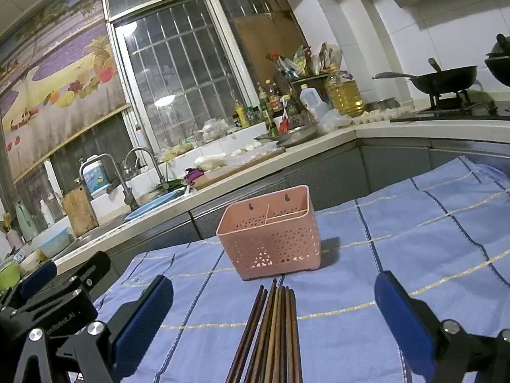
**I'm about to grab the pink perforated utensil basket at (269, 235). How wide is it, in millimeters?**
163 mm.

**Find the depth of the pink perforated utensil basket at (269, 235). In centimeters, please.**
38.9 cm.

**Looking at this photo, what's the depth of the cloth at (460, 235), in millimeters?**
317 mm.

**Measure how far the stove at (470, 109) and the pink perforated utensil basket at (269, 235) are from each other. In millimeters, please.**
773 mm.

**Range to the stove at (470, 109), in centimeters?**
56.1 cm.

